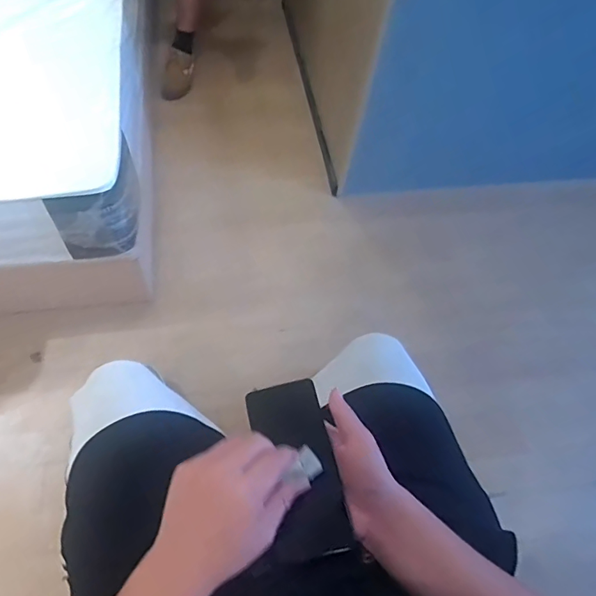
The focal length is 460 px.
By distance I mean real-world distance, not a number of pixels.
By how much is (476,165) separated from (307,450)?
849 millimetres

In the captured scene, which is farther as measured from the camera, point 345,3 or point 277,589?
point 345,3

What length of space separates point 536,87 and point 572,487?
47.34 inches

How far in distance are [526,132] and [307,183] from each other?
973mm

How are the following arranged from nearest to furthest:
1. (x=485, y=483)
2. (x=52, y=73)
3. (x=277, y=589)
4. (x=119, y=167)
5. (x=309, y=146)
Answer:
(x=277, y=589)
(x=119, y=167)
(x=52, y=73)
(x=485, y=483)
(x=309, y=146)

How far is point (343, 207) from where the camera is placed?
1.664 meters

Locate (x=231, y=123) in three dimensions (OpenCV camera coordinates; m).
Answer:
(-0.270, -0.700, 1.819)

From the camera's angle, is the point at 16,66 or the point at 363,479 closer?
the point at 363,479

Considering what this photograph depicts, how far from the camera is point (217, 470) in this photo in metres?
0.365

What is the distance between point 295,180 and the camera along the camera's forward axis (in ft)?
5.744

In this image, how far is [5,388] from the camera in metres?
1.231

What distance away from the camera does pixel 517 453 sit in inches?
58.82

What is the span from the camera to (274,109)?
1834 mm

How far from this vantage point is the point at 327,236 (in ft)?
5.564

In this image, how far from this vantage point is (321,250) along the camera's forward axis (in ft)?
5.556

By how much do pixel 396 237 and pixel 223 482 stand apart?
48.12 inches

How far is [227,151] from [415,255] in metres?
0.842

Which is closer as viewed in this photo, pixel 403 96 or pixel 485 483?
pixel 403 96

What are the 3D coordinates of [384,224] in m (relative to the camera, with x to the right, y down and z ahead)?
(0.271, -0.239, 1.510)

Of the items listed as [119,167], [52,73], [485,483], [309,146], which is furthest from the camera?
[309,146]

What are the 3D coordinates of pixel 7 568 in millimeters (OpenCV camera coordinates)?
(-650, 603, 988)

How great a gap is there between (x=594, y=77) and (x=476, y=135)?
1.348ft

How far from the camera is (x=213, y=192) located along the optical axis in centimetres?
177.1
